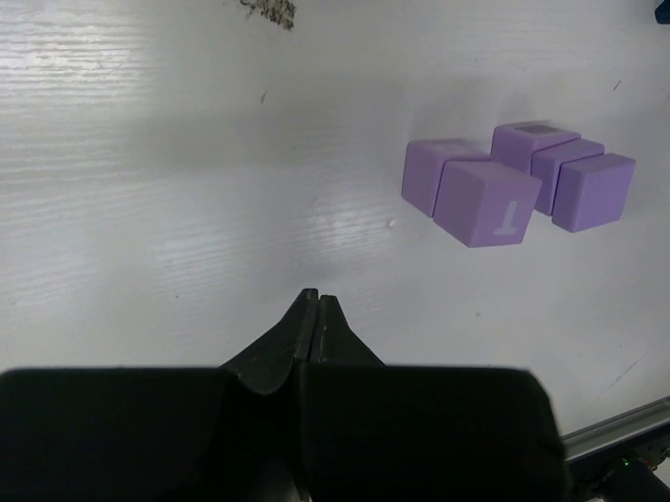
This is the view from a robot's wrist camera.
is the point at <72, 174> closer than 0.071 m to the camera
Nope.

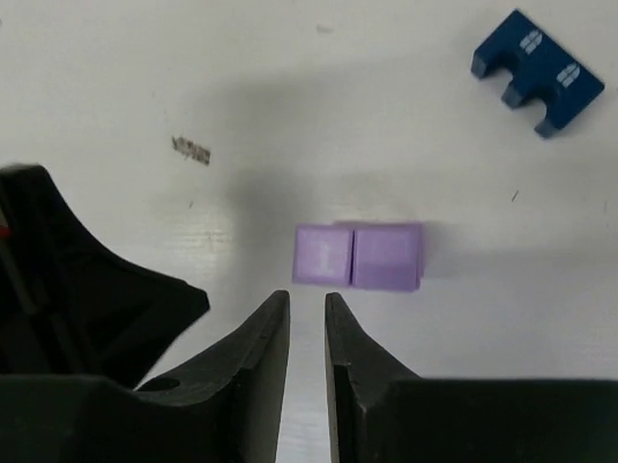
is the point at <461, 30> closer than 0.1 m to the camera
Nope.

